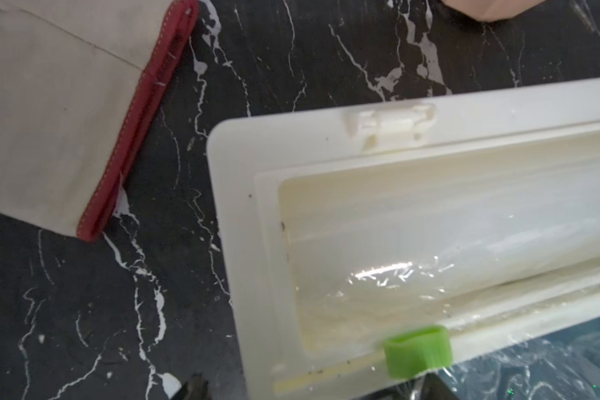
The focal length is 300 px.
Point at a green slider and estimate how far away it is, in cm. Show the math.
Location: (419, 351)
Endpoints: (386, 362), (449, 343)
Apparent size = sqrt((449 - 386)**2 + (362 - 343)**2) = 66 px
True size ~ 2.3 cm
Depth = focal length * true size / apparent size = 300 * 2.3 / 66 = 10.5 cm
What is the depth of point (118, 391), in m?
0.15
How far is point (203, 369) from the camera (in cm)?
16.3
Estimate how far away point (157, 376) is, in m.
0.16
